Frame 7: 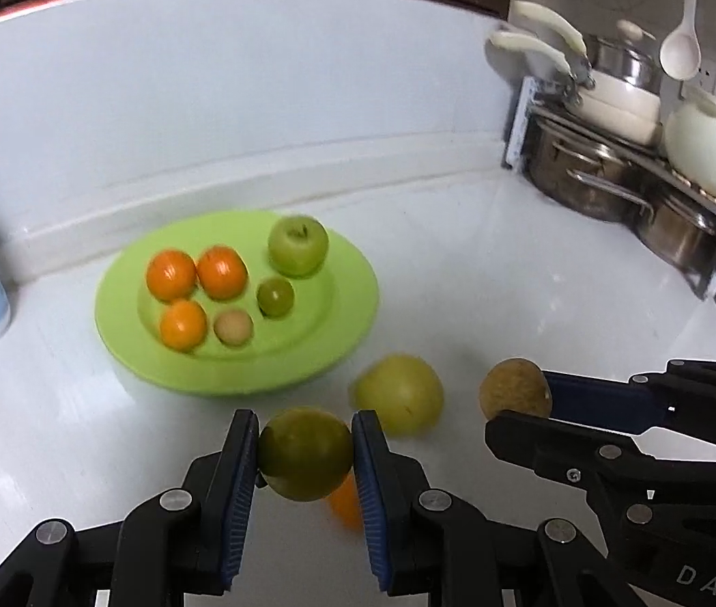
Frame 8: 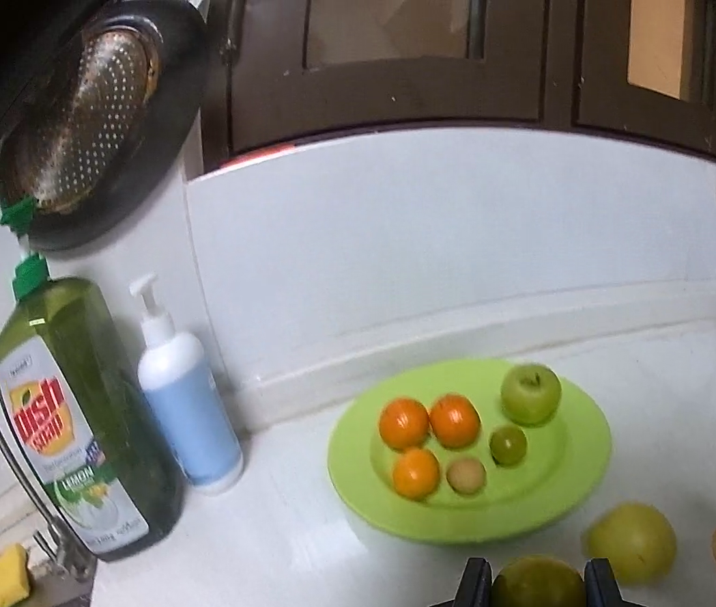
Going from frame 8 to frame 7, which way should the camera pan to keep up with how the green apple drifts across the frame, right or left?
left
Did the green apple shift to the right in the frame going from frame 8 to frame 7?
no
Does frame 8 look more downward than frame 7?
no
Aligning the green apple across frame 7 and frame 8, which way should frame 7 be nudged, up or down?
down
